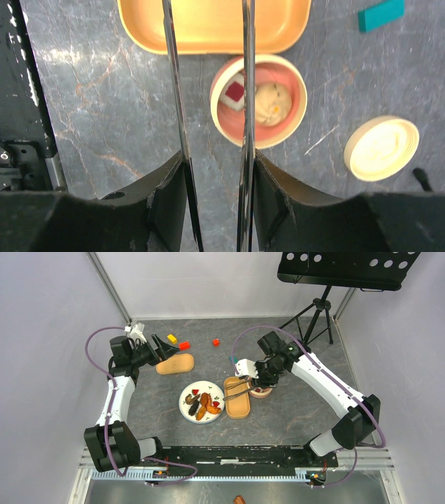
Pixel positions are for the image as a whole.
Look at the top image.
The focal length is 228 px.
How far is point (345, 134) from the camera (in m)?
0.364
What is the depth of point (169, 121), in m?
0.315
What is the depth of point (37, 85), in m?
0.271
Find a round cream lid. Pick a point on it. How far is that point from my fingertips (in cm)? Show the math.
Where the fingertips would meet: pixel (218, 152), depth ≈ 15.0 cm
Round cream lid: pixel (381, 147), depth ≈ 37.8 cm
Ahead = object depth − fingertip depth = 37.8 − 15.0 = 22.8 cm
Right of the fingertips ≈ 27.1 cm
Down from the fingertips ≈ 1.8 cm
Total distance = √(ahead² + right² + down²) = √(22.8² + 27.1² + 1.8²) = 35.5 cm
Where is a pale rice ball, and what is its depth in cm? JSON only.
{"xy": [273, 103], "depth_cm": 28.2}
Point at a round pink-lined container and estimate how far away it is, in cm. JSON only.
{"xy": [267, 142], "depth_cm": 29.6}
